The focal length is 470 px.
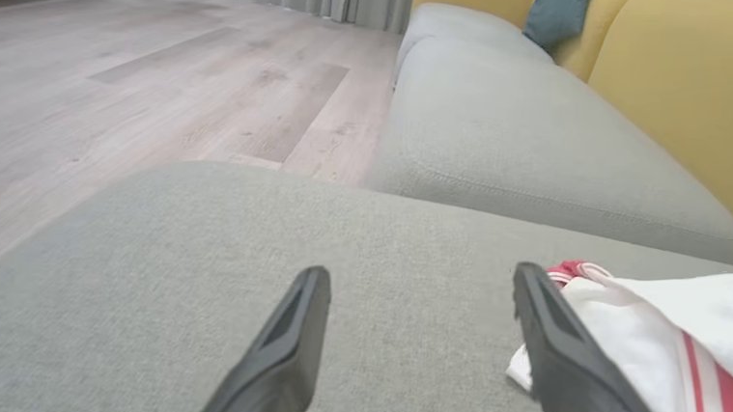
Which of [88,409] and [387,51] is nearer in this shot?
[88,409]

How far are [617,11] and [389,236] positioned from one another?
1506 mm

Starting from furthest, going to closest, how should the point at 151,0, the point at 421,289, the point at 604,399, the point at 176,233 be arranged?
the point at 151,0 → the point at 176,233 → the point at 421,289 → the point at 604,399

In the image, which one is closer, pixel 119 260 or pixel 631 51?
pixel 119 260

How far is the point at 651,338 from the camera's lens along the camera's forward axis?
240 mm

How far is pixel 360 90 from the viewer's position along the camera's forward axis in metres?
2.088

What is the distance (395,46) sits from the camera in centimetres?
311.8

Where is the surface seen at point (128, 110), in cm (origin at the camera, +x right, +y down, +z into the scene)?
(-68.1, -27.4, 145.8)

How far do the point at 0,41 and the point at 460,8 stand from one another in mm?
1931

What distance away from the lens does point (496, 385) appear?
0.823 feet

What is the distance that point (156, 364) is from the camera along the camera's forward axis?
9.64 inches

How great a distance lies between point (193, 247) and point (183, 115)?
1.266m

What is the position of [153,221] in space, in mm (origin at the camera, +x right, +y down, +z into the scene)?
(-157, 12, 369)

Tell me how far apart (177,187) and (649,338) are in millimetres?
378

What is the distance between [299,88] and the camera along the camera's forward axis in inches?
76.61

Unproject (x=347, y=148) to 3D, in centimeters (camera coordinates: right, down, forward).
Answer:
(-5.5, -17.8, 150.2)

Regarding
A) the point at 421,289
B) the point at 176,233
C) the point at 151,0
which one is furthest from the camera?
the point at 151,0

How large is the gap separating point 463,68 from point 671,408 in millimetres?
958

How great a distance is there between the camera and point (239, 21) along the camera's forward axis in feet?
9.258

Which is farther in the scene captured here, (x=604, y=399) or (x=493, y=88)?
(x=493, y=88)

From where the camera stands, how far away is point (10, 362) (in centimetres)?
24.2

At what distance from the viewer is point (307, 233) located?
0.370 meters

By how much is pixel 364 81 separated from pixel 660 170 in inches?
65.41
